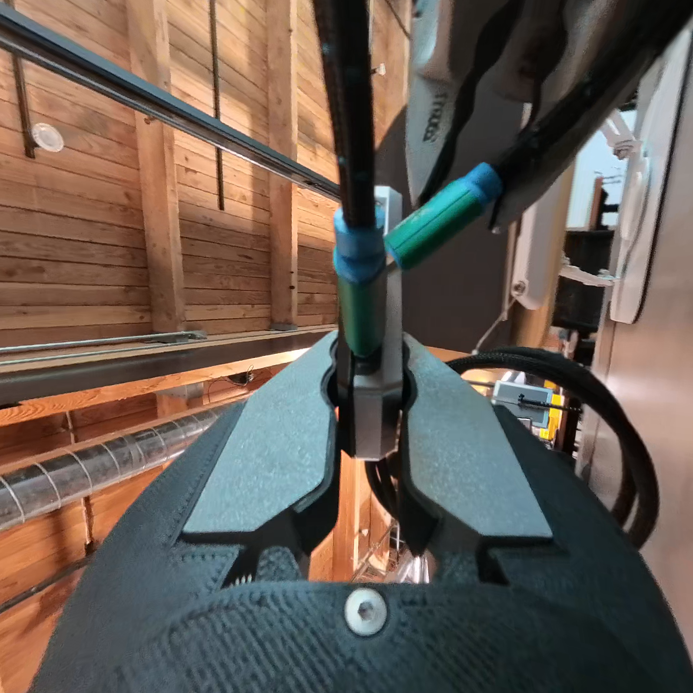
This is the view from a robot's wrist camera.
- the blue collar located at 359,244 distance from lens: 6.5 cm
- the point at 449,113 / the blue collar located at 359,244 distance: 6.8 cm
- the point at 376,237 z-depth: 6.5 cm
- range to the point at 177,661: 4.4 cm
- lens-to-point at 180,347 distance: 243.9 cm
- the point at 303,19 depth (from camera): 381.3 cm
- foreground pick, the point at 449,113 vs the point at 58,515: the point at 449,113
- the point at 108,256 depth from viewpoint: 245.7 cm
